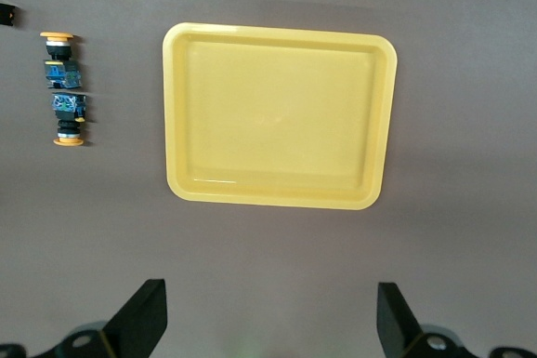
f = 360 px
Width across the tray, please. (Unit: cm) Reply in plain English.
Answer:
Roughly 33.7 cm.
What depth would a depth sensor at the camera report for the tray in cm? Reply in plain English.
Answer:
Estimated at 55.8 cm.
